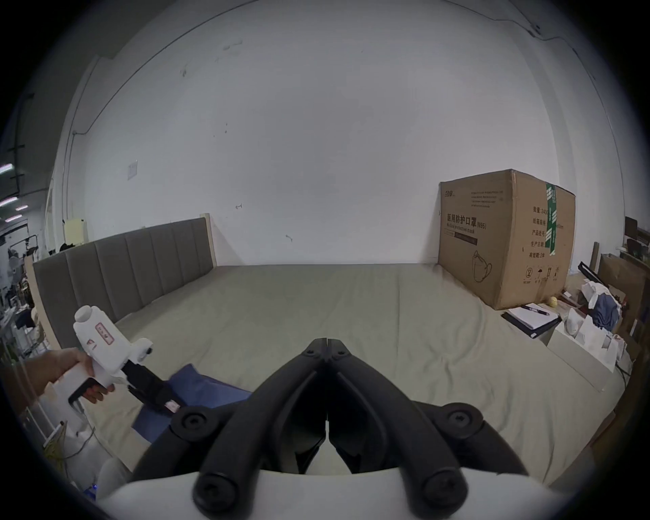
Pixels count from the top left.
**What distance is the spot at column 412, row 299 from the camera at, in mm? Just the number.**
648

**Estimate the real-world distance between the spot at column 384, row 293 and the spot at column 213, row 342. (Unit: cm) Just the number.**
61.3

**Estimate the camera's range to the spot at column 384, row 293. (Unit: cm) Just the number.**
71.9

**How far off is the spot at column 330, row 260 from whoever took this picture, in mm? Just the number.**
1161

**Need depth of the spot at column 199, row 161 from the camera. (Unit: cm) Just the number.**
107.6

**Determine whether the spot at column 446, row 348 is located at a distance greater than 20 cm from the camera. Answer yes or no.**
Yes.

